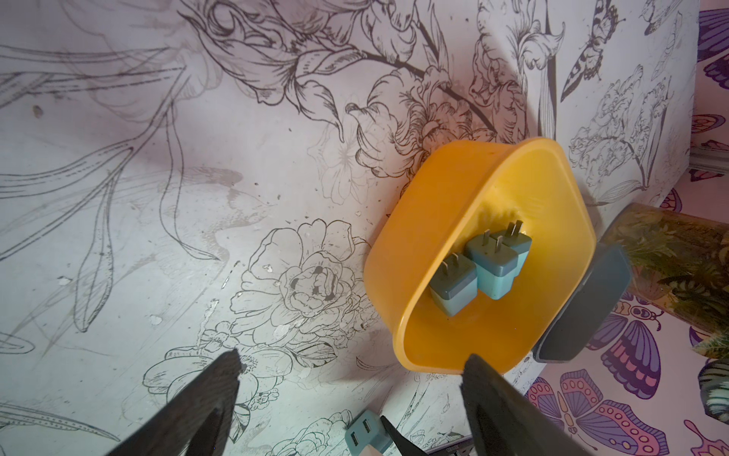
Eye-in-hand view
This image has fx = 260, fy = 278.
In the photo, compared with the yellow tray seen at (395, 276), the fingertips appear lower.
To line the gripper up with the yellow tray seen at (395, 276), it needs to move 2.6cm to the right.
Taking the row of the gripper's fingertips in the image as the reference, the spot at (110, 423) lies below it.
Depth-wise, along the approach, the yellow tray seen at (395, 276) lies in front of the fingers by 6.8cm.
